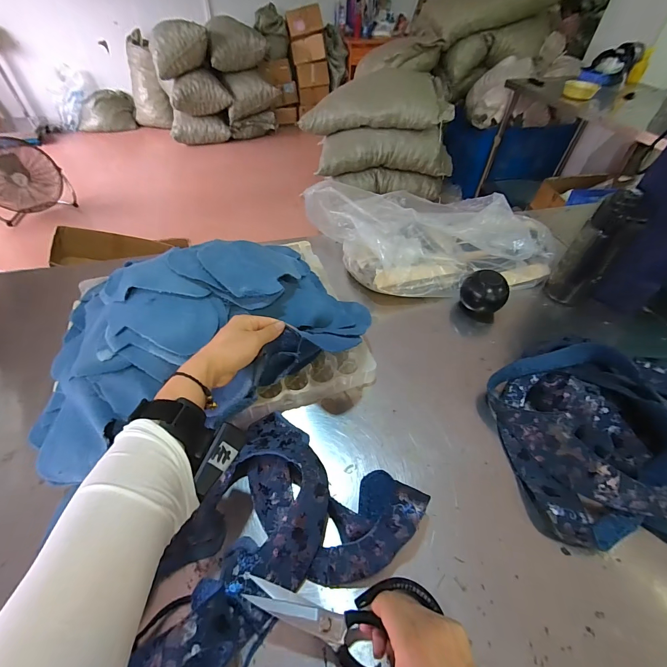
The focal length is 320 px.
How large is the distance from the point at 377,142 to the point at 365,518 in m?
2.500

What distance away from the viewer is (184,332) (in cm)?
39.7

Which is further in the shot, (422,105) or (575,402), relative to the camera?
(422,105)

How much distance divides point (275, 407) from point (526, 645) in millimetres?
365

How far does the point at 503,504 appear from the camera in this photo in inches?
15.85

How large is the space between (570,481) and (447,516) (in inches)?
6.28

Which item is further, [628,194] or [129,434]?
[628,194]

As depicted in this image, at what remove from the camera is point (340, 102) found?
2.346 metres

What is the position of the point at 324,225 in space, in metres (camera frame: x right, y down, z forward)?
(-0.019, -0.239, 0.716)

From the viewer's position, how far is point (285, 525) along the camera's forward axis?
357 mm

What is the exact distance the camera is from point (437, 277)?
64.6cm

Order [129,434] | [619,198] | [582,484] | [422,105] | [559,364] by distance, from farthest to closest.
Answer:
[422,105] > [619,198] > [559,364] > [582,484] > [129,434]

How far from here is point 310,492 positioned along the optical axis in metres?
0.359

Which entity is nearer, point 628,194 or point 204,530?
point 204,530

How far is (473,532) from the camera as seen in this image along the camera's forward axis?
376mm

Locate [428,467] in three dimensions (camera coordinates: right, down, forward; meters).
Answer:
(0.124, 0.176, 0.425)

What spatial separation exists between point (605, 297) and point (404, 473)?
0.573m

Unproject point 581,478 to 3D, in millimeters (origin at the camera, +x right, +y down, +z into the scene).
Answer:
(299, 174, 391)

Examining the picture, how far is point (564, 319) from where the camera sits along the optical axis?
64.5 centimetres

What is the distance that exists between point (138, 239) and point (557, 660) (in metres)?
2.216

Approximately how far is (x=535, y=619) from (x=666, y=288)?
27.70 inches

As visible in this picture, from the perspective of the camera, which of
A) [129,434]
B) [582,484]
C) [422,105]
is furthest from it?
[422,105]

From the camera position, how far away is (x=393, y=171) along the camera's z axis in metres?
2.461
